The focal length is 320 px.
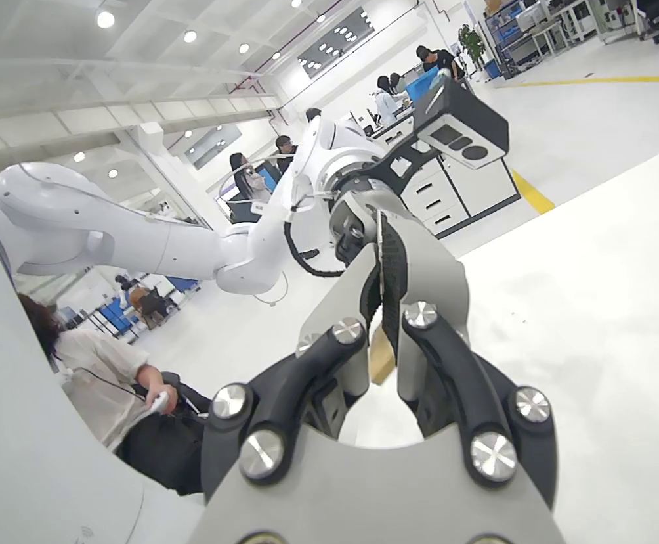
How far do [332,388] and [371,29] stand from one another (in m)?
6.427

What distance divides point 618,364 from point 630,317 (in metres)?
0.058

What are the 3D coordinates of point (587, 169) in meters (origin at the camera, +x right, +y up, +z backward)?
(1.482, 0.579, -1.585)

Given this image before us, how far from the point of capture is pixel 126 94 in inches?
178.28

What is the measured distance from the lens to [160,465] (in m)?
1.062

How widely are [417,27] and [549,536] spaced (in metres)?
6.385

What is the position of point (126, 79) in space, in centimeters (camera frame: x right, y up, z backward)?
(-279.1, 261.5, -419.1)

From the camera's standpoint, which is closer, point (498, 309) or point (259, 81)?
point (498, 309)

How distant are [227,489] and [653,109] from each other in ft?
8.979

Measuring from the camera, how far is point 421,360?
86 mm

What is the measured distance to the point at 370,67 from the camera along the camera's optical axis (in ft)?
16.540

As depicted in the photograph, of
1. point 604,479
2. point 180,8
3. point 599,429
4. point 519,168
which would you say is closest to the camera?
point 604,479

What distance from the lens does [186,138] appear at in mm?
5601

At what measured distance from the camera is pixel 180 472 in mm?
1060

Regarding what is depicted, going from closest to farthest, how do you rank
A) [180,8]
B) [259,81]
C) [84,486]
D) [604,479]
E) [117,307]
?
1. [604,479]
2. [84,486]
3. [180,8]
4. [117,307]
5. [259,81]

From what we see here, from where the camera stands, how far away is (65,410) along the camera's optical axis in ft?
1.187

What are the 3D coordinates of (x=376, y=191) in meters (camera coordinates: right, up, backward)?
(0.037, 0.063, -0.241)

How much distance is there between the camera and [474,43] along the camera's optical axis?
431.2cm

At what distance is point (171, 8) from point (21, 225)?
4465 mm

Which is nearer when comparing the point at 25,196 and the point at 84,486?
the point at 84,486

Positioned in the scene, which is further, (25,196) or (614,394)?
(25,196)

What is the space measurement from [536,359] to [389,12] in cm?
633.2

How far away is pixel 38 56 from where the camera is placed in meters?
2.965
